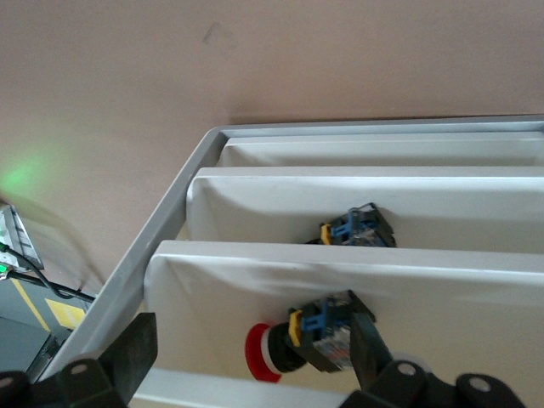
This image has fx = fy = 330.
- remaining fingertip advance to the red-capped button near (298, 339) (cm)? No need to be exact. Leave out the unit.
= 2
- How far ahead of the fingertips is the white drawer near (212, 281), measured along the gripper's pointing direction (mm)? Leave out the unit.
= 34
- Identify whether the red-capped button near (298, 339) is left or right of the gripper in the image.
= right
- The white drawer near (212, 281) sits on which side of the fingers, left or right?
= left
